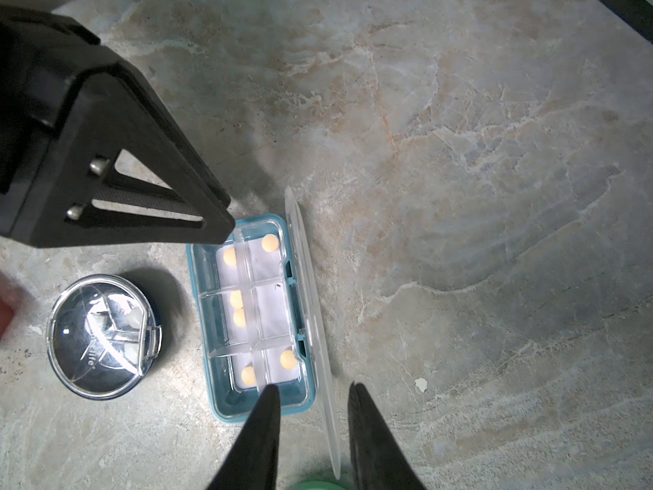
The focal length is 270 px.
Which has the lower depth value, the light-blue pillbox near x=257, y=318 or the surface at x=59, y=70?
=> surface at x=59, y=70
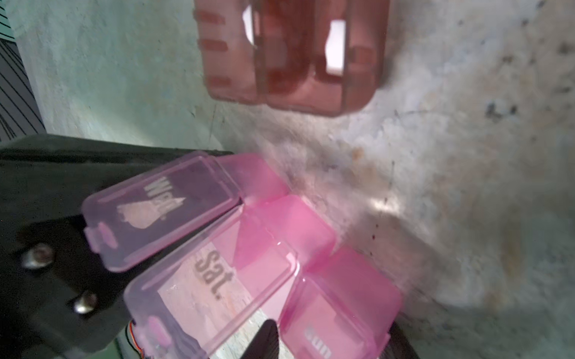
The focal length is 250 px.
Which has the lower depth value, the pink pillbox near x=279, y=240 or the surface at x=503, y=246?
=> surface at x=503, y=246
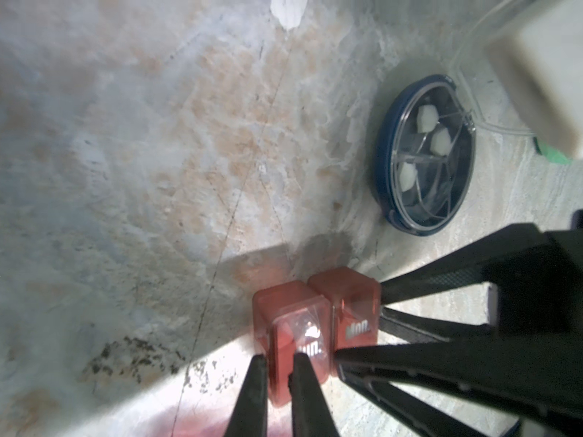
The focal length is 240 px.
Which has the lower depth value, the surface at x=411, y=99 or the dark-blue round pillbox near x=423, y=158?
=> surface at x=411, y=99
